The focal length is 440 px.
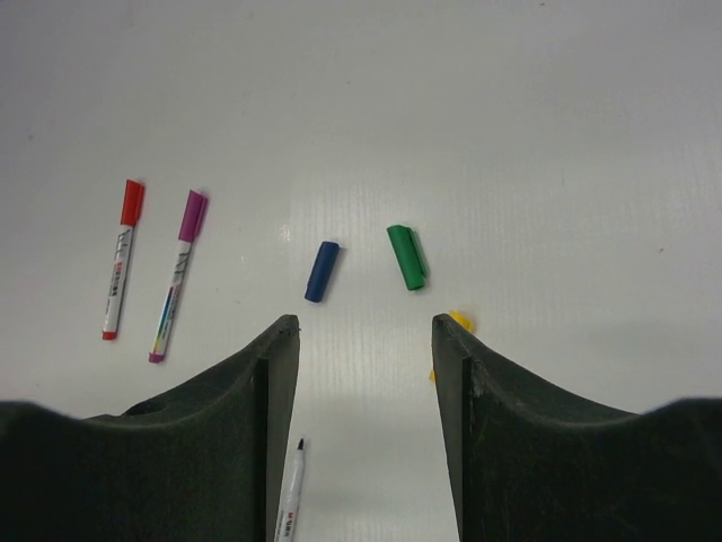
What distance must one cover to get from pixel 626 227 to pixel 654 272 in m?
0.027

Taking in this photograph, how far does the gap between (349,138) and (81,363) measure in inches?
12.28

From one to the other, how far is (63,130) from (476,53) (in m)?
0.433

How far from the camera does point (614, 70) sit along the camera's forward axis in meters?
0.244

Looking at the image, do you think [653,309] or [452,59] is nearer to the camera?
[653,309]

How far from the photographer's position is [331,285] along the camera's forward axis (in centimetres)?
29.9

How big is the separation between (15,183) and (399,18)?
460 millimetres

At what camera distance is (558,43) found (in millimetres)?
259

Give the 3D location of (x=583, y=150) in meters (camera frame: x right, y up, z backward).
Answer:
(0.120, 0.070, -0.244)

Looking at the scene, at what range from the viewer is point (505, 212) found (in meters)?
0.257

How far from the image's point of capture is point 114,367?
37.6cm

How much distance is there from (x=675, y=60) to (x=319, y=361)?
0.873 feet

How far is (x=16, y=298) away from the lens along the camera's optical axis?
0.453 metres

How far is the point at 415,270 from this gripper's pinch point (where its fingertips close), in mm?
123

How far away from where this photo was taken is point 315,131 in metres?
0.325

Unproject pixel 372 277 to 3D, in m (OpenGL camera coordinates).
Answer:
(0.003, 0.000, -0.287)

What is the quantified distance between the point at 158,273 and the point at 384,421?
0.756ft

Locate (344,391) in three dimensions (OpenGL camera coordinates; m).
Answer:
(-0.015, -0.073, -0.283)

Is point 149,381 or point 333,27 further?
point 149,381

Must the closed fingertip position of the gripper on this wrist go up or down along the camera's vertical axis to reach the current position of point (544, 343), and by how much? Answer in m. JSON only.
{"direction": "down", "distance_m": 0.020}

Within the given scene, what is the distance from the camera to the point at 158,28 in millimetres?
424

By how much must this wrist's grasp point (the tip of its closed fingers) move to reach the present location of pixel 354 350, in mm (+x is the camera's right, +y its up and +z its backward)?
(-8, -31, -135)

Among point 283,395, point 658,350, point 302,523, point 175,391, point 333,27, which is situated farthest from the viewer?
point 333,27

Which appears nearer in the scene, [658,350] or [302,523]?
[658,350]

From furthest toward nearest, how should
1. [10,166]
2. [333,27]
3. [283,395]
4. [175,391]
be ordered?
[10,166] > [333,27] > [283,395] > [175,391]

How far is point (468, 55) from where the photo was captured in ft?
0.927

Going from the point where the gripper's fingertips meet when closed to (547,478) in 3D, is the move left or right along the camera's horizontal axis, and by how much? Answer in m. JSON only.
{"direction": "right", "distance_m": 0.024}
